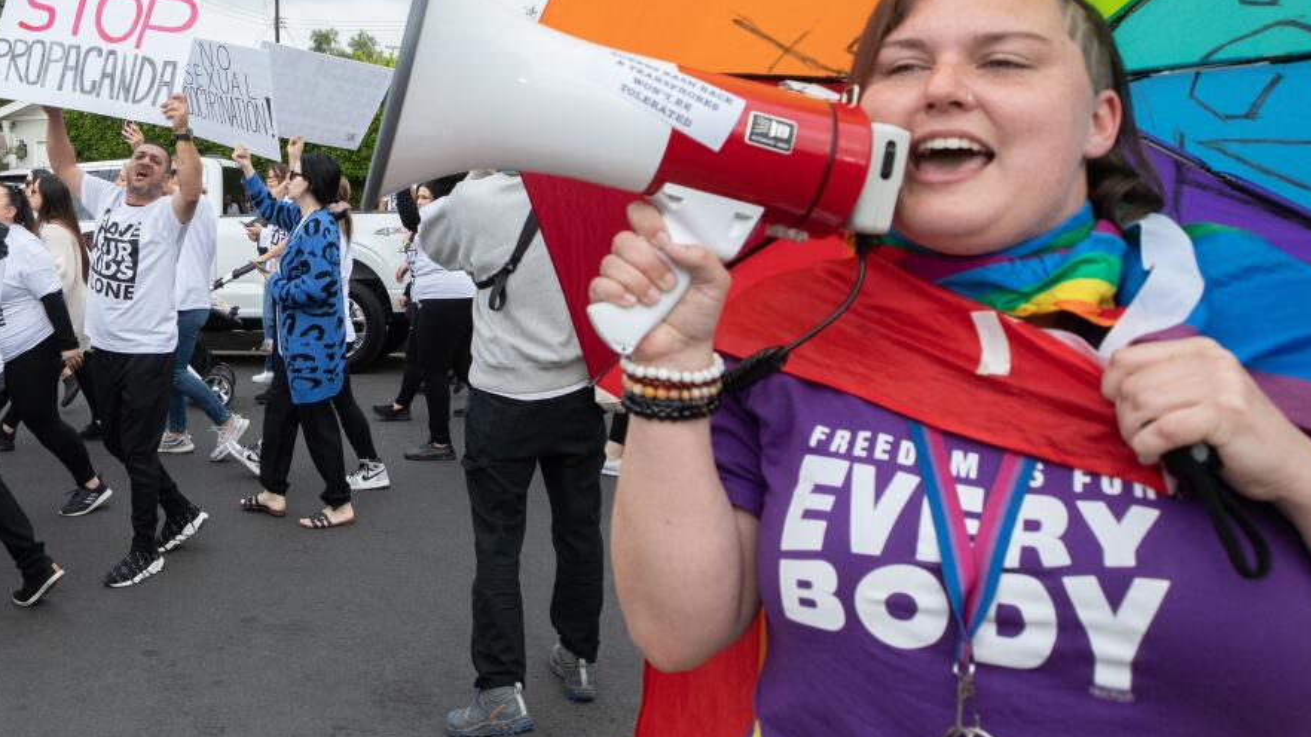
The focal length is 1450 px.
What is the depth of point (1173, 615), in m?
1.599
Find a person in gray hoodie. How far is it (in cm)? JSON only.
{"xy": [519, 445], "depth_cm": 410.3}
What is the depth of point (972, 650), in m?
1.661
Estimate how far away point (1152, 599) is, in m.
1.607
